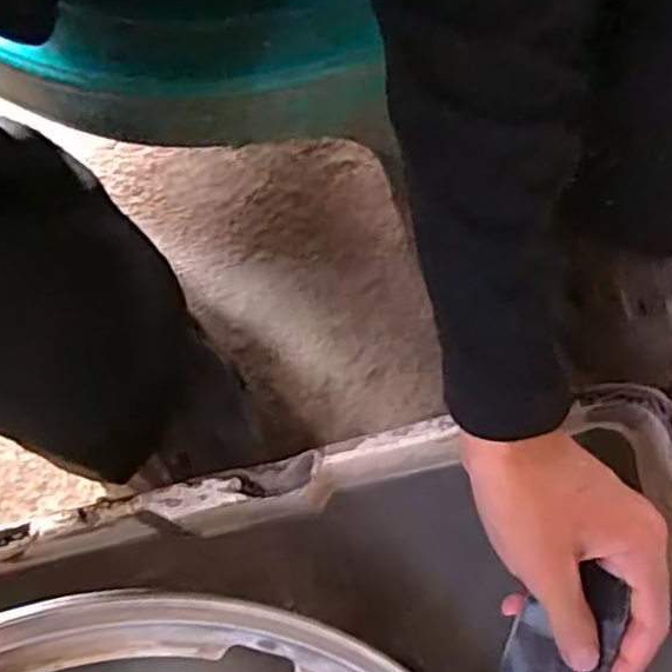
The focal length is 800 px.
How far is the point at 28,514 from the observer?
54.2 cm

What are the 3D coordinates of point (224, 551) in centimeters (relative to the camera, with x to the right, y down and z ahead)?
(-7.3, 14.3, 51.7)

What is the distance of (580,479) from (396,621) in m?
0.18

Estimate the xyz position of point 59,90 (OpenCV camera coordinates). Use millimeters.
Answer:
(-153, -134, 481)

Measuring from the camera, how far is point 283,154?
1.999 ft

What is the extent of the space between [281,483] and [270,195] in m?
0.25

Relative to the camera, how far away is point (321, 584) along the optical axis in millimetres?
503

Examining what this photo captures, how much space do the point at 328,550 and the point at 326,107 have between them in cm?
27.1

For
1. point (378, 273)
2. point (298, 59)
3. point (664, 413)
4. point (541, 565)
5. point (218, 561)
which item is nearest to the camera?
point (541, 565)

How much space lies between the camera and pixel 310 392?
55.1 centimetres

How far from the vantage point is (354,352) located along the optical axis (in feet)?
1.83

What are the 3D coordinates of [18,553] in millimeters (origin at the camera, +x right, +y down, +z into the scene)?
(-176, 123, 442)

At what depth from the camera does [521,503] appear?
1.160ft

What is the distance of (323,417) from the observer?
0.55 metres

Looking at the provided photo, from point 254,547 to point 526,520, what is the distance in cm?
22.5

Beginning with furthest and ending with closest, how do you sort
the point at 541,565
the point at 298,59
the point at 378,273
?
the point at 378,273 > the point at 298,59 > the point at 541,565

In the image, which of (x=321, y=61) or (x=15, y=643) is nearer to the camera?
(x=15, y=643)

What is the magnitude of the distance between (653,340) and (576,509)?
0.558 ft

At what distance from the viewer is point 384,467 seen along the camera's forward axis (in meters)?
0.45

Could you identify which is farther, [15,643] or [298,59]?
[298,59]

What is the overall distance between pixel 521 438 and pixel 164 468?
0.771ft

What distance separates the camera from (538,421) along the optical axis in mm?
351

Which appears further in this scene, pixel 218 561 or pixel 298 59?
pixel 218 561
